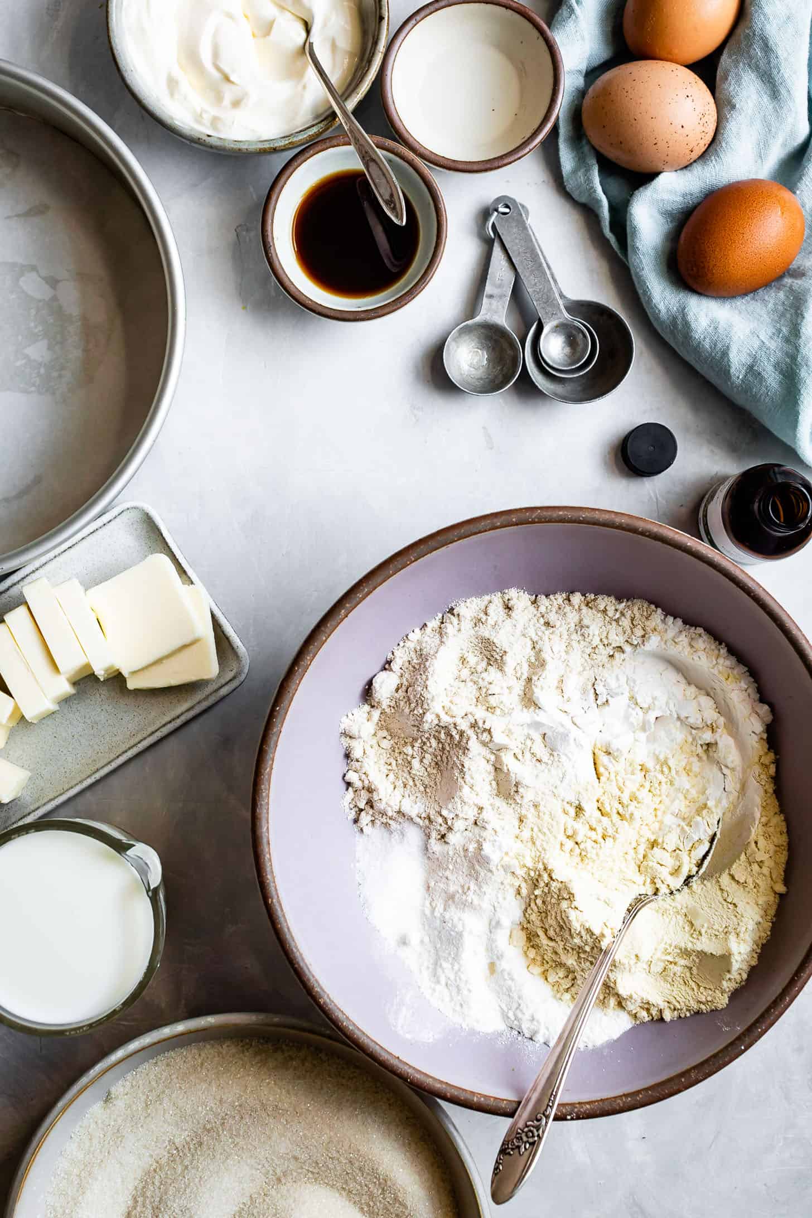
What's the range from the camera to the metal measuring spoon set (centimeters)? No need to be exact.

52 cm.

Range to the small brown bowl located at column 295, row 194 (centimeters)? No need to be exact.

51 cm.

Guess how far the brown bowl of vanilla extract located at column 352, row 233 is from the lens. [centimeters] No need to be exact.

51 cm.

